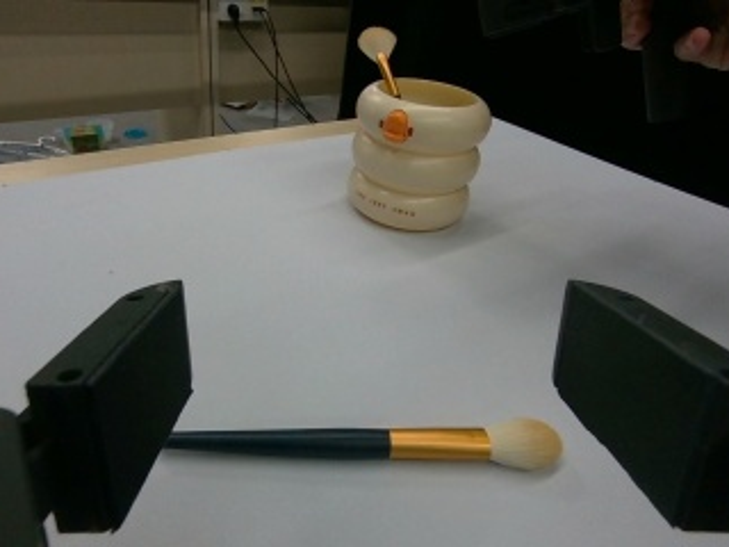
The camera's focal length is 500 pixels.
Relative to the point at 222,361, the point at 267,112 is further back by 1.646 metres.
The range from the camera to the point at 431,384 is 0.269 metres.
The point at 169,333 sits 0.084 metres from the camera.
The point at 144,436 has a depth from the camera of 0.074 metres.
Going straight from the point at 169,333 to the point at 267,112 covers 1.960 metres.
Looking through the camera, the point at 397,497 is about 0.210 metres away.
